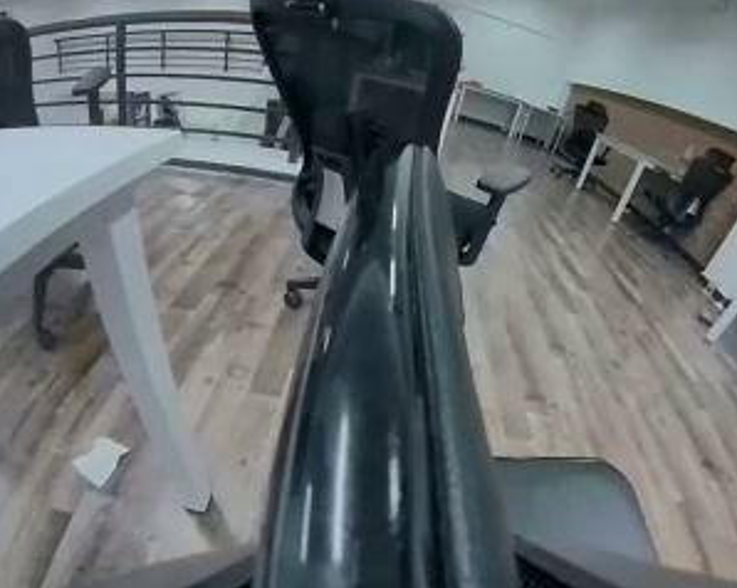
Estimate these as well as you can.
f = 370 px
(1) Give me the depth of the backrest near (337, 58).
Solution: 0.69 m.
(2) In terms of distance from the camera, does the spot at pixel (557, 371) exceed the spot at pixel (706, 569)? (Y/N)
Solution: Y.
(3) Depth reading at the spot at pixel (631, 475)?
Solution: 1.01 m.
(4) The spot at pixel (280, 142) nearer to the lens than the spot at pixel (649, 149)? (Y/N)
Solution: Y.
(5) Need depth of the spot at pixel (525, 112) from the camera.
Solution: 5.79 m.
(6) Based on this photo, what's the distance between the backrest near (337, 58) and the spot at pixel (557, 371)?
Solution: 1.35 m.
